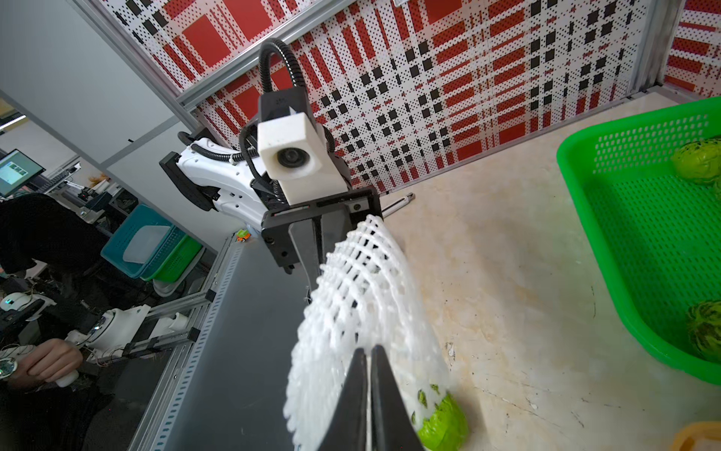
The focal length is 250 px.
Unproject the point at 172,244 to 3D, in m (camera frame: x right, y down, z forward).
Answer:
(-0.814, 0.091, 1.074)

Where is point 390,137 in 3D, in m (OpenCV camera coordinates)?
(0.075, -0.215, 0.694)

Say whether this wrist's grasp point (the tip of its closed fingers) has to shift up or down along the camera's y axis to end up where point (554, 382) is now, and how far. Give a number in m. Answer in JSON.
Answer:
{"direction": "down", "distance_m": 0.151}

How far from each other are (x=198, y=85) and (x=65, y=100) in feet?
1.322

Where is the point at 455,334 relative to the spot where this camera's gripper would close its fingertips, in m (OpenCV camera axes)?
(0.155, 0.127, 0.331)

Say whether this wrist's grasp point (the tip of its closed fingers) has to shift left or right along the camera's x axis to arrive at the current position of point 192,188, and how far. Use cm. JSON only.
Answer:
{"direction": "left", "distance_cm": 29.5}

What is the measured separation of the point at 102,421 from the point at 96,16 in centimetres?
91.6

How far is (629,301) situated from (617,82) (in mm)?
612

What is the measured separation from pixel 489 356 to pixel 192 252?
1.227 m

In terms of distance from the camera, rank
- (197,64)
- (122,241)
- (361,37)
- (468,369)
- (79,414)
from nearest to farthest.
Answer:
(468,369)
(361,37)
(197,64)
(79,414)
(122,241)

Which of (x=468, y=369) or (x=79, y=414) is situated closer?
(x=468, y=369)

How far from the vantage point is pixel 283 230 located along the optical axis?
198 millimetres

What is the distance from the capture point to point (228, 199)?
18.14 inches

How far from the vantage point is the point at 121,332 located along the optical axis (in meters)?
0.807

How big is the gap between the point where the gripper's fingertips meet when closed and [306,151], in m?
0.111

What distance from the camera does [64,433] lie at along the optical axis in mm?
638

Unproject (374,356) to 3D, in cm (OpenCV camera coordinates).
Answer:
(0.4, 4.5, 9.1)

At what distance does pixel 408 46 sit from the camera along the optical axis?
0.553 m

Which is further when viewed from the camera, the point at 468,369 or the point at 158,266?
the point at 158,266

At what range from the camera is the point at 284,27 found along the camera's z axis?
51.7 cm

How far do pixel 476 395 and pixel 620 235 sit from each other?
12.94 inches

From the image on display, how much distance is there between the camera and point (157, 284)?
1.171 meters

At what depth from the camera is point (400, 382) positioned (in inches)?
4.34

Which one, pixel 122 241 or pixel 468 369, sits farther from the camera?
pixel 122 241

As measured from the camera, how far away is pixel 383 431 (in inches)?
2.43

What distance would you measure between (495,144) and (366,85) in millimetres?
394

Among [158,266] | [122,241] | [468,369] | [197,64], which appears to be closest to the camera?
[468,369]
